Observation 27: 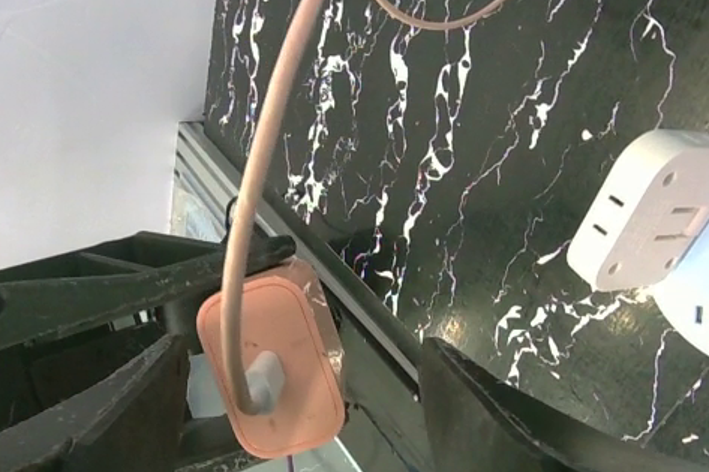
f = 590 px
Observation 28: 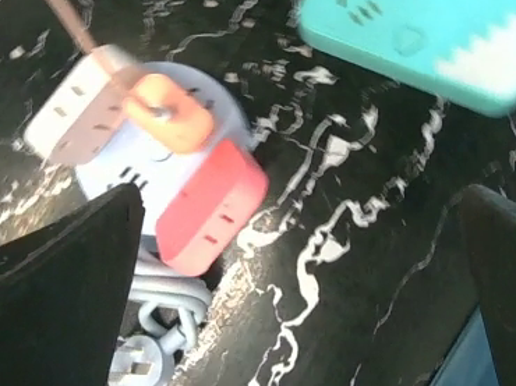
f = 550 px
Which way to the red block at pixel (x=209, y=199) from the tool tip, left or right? Left
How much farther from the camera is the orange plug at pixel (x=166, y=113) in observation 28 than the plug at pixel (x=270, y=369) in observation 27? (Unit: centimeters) 13.3 cm
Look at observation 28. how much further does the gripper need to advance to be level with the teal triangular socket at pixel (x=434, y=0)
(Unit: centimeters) About 17.1 cm
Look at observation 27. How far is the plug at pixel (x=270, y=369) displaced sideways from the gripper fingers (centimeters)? 0.8 cm left
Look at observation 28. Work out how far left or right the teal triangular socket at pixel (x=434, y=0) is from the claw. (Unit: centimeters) 7.5 cm right
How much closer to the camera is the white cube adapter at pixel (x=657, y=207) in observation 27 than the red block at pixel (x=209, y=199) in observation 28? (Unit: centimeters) 5.3 cm
